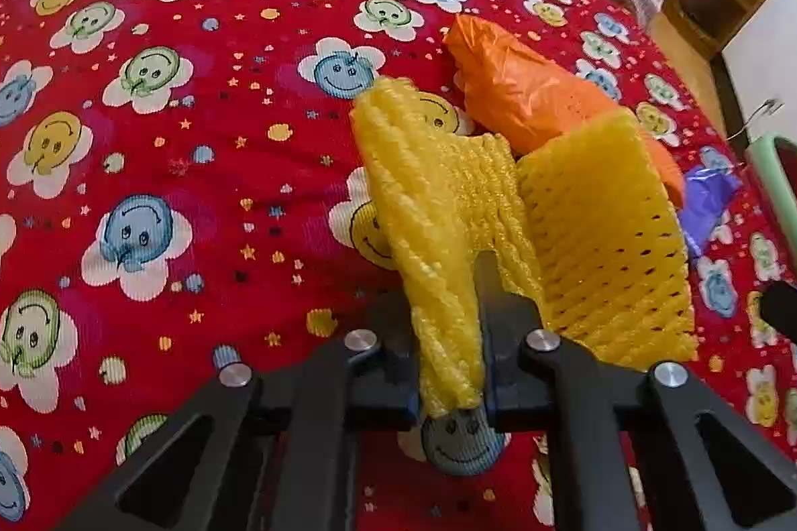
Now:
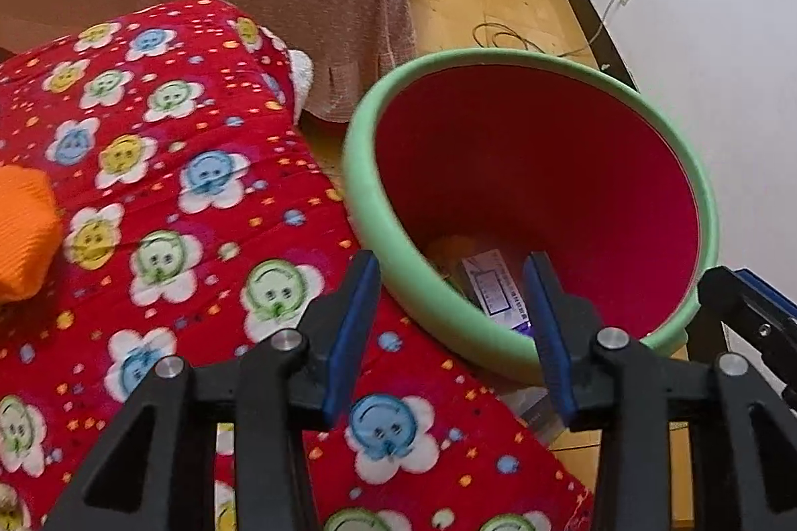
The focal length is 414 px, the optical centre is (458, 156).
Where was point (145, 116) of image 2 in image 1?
[651, 95]
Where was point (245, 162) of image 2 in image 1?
[730, 164]
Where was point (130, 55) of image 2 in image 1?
[602, 29]
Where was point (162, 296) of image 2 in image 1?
[718, 239]
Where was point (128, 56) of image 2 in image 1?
[600, 29]
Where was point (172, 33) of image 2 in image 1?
[623, 28]
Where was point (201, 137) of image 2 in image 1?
[699, 133]
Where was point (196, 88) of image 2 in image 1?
[674, 91]
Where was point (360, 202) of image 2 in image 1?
[792, 214]
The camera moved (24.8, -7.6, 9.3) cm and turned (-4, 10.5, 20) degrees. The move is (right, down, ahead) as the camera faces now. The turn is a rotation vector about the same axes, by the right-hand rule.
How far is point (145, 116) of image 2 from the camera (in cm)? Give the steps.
Match in image 1: (651, 95)
Lens distortion: too large to triangulate
Depth ≈ 19.3 cm
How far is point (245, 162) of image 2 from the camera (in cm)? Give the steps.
Match in image 1: (730, 164)
Lens distortion: too large to triangulate
Depth ≈ 19.4 cm
